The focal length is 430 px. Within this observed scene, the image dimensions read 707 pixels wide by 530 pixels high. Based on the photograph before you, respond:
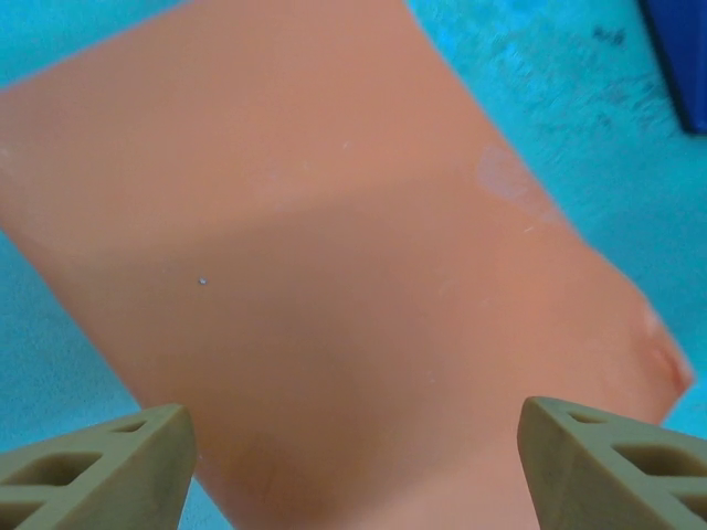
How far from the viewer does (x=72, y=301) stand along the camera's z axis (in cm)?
16.9

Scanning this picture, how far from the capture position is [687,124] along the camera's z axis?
30.5 centimetres

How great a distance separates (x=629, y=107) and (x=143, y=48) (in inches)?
12.06

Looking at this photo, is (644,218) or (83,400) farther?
(644,218)

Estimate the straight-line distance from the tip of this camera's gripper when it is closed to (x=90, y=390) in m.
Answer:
0.128

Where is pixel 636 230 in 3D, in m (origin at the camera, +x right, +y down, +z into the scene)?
(0.182, -0.022, 0.272)

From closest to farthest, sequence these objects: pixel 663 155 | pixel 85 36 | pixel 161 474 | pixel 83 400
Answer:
pixel 161 474
pixel 83 400
pixel 85 36
pixel 663 155

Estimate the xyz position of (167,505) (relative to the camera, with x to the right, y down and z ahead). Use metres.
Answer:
(-0.035, 0.046, 0.083)

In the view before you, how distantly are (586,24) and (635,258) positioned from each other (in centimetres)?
17.2

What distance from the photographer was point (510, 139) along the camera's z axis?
260mm

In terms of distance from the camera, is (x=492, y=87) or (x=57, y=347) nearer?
(x=57, y=347)

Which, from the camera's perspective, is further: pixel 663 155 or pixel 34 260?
pixel 663 155

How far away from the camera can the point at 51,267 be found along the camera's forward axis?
170 millimetres

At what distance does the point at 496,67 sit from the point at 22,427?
304 millimetres

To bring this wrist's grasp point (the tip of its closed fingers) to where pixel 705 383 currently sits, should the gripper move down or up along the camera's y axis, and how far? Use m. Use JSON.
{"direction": "down", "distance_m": 0.037}

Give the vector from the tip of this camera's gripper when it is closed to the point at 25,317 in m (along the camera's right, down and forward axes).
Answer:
(-0.128, -0.014, 0.074)

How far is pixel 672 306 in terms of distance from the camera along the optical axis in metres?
0.266

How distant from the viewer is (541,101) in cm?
27.5

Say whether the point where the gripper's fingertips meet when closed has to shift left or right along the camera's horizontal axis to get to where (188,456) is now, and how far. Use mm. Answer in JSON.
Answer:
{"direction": "left", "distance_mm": 37}

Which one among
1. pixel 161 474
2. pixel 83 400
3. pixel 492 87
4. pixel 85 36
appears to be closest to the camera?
pixel 161 474

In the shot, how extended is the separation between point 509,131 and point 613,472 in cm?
23.5

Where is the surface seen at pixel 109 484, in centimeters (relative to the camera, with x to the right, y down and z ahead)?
(-3.6, 3.3, 6.4)

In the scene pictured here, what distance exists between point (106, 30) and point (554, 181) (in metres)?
0.254

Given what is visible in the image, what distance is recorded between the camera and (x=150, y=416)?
84 mm

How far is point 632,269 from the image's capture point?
26.3 cm

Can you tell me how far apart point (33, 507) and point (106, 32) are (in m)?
0.215

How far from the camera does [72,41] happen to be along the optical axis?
197 mm
